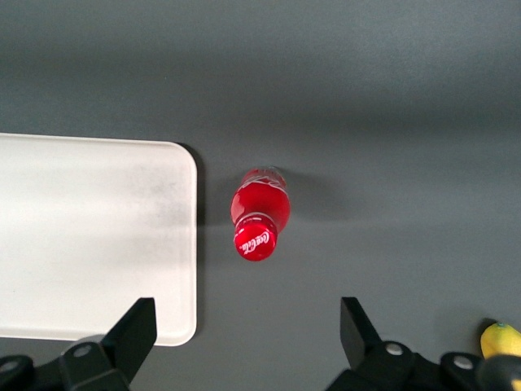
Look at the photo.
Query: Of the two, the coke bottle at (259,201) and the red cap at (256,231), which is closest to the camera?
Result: The red cap is nearer the lens.
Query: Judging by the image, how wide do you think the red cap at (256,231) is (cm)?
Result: I'd estimate 2.6 centimeters.
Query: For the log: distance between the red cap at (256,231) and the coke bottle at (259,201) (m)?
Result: It comes to 0.039 meters.
